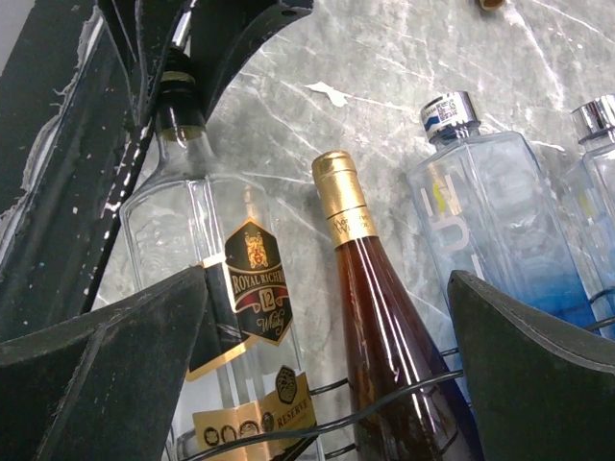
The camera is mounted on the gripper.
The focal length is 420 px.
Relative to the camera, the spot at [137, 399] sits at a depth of 11cm.
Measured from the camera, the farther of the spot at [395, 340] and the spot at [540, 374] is the spot at [395, 340].
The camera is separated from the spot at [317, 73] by 34cm.
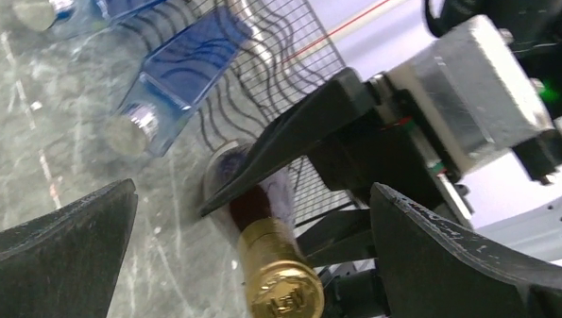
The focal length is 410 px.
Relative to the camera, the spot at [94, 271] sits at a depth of 11cm.
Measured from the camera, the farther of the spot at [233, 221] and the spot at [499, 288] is the spot at [233, 221].
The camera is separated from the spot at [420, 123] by 19cm.
